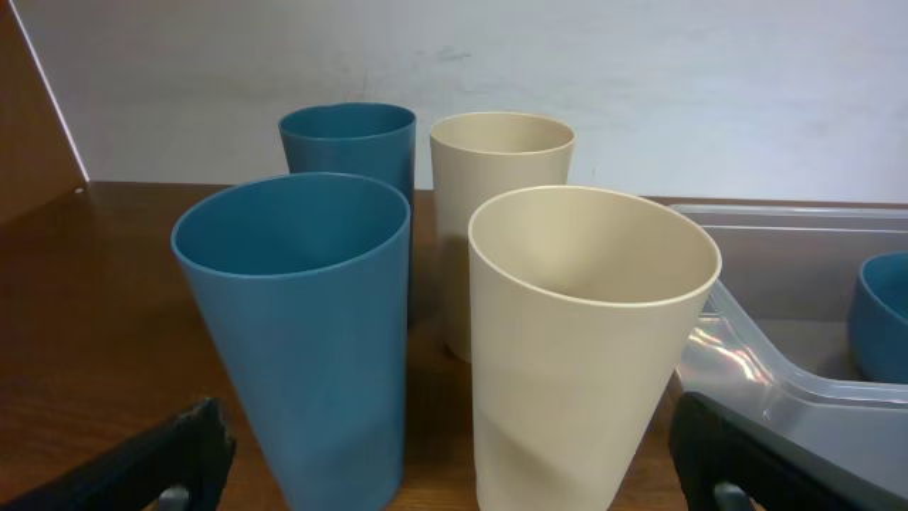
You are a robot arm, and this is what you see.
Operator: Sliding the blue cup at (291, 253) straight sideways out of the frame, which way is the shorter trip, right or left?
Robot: left
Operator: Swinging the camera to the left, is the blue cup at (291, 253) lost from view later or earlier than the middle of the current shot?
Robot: later
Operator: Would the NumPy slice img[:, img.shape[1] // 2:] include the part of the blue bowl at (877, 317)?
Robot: yes
